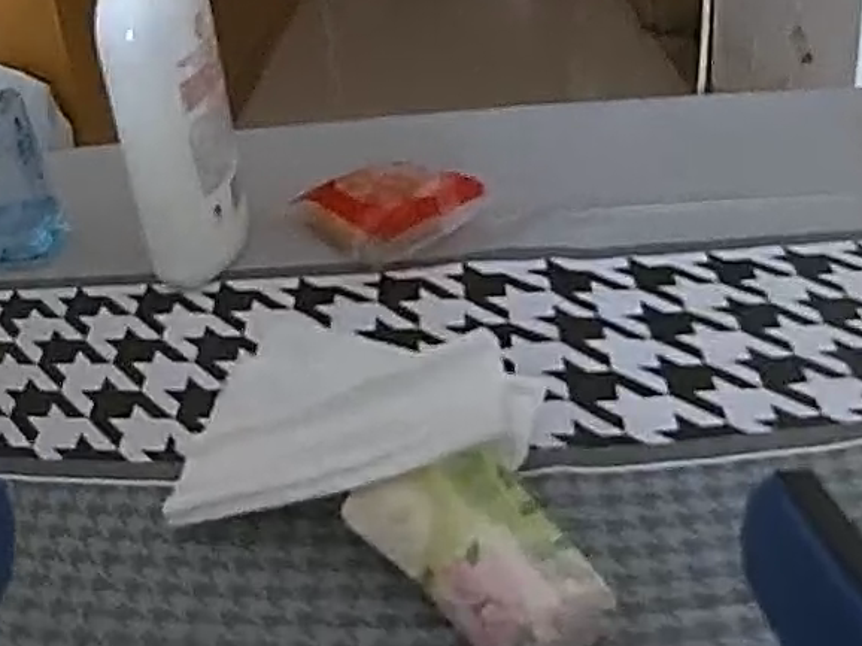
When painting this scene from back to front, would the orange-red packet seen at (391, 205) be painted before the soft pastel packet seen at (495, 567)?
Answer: yes
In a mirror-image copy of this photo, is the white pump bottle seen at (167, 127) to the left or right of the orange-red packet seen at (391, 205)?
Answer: right
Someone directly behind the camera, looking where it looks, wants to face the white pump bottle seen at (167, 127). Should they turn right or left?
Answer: left
